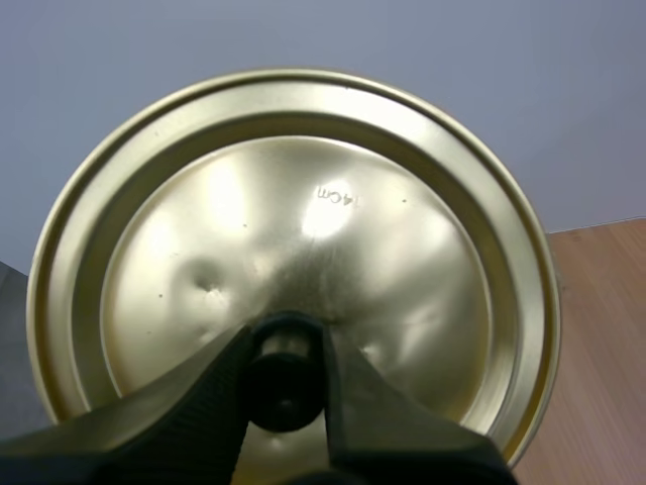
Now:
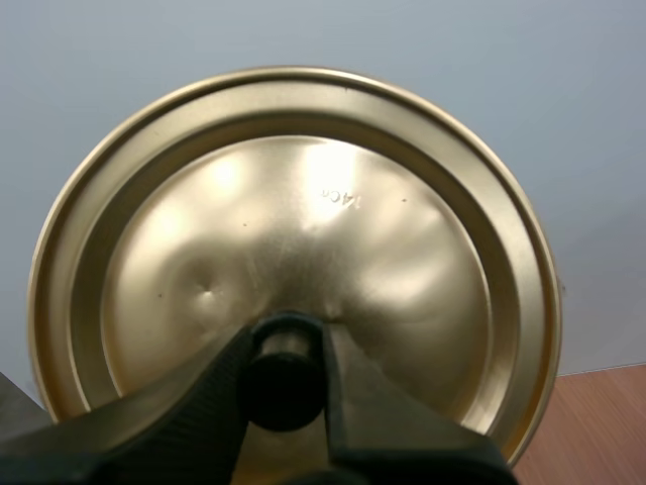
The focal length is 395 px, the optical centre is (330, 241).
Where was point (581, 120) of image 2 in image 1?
out of view
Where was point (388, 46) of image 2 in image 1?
out of view
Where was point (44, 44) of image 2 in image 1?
out of view
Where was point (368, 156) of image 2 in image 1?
moved
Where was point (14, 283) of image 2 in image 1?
out of view
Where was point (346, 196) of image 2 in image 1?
moved
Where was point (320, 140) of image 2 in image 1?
moved
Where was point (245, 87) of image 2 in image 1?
moved
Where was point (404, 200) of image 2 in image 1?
moved
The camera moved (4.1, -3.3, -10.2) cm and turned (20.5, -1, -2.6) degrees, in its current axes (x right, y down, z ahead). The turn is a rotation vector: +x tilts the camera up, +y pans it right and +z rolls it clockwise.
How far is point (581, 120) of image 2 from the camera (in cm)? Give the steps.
In image 1: out of view, so can't triangulate
Estimated depth ~ 34.4 cm
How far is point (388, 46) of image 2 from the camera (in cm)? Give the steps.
In image 1: out of view, so can't triangulate
Estimated depth ~ 28.7 cm
